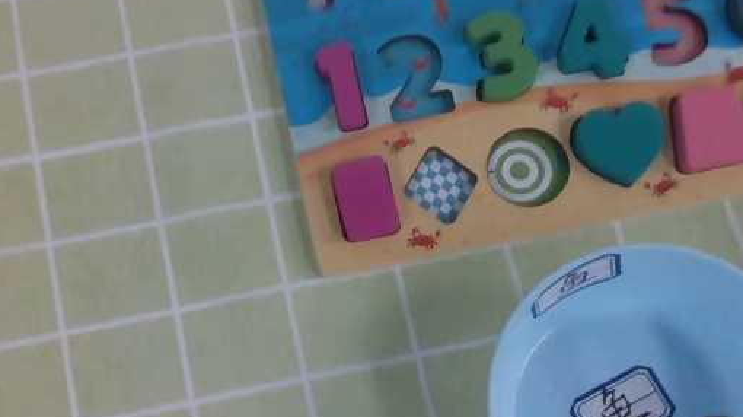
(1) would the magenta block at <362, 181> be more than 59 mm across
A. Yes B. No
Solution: B.
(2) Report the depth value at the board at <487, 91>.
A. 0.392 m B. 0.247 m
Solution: A.
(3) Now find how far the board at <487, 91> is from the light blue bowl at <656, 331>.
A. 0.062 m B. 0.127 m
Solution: B.
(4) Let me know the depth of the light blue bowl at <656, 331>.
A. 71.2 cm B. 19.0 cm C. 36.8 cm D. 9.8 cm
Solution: C.
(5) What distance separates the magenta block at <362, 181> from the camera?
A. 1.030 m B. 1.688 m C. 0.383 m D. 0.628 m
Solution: C.
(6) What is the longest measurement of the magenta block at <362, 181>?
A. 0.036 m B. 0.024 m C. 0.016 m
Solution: A.
